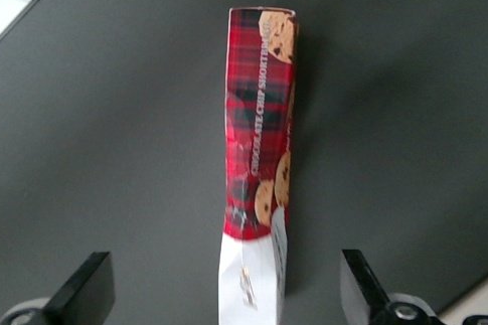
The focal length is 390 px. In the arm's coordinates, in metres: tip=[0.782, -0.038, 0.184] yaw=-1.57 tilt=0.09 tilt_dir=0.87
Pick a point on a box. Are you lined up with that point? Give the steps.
Box: pixel (258, 182)
Where the gripper would land: (241, 198)
Gap right in the image ≈ 0.010 m
Gap up in the image ≈ 0.010 m
Image right, in the arm's axes = (cos(yaw), sin(yaw)) = (cos(-1.57), sin(-1.57)) = (0.001, -1.000)
Image up, in the arm's axes = (-sin(yaw), cos(yaw)) = (1.000, 0.001)
Move = gap right × image right + gap up × image up = 0.010 × (0.001, -1.000) + 0.010 × (1.000, 0.001) = (0.010, -0.010) m
Target = tip + move = (0.782, -0.038) + (0.010, -0.010) = (0.792, -0.048) m
Distance to move = √(0.010² + (-0.010)²) = 0.014 m
Lined up (within 0.02 m)? 0.014 < 0.02, so yes
